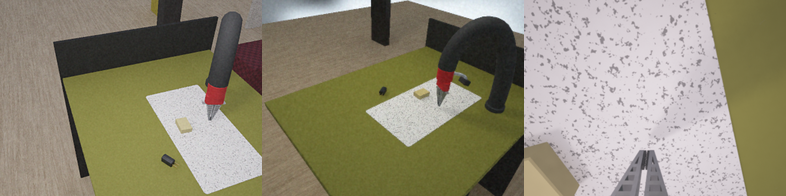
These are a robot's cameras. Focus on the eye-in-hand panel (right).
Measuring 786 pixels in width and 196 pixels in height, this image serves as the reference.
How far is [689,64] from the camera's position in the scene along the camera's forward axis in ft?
0.392

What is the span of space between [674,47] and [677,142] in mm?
94

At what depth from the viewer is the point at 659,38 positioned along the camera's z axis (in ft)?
0.369

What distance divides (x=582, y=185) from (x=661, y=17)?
199mm

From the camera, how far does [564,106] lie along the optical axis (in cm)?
13.5

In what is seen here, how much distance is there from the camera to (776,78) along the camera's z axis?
0.125m

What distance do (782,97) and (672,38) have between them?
119 mm

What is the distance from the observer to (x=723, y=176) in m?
0.167

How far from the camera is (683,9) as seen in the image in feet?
0.345

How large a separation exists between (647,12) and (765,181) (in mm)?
232

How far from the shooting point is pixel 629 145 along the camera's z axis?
151 mm

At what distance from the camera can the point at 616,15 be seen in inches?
4.23

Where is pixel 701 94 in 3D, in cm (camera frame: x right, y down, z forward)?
(4.3, -0.3, 12.9)

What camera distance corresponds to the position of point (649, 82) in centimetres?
12.6

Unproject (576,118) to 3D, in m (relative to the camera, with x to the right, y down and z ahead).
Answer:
(-0.074, 0.019, 0.139)

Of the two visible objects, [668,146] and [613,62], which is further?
[668,146]

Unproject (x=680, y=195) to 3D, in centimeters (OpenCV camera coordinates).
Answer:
(3.3, 12.6, 18.0)

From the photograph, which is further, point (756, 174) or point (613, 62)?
point (756, 174)

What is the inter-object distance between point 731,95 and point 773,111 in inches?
1.92

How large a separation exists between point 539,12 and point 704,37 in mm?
122
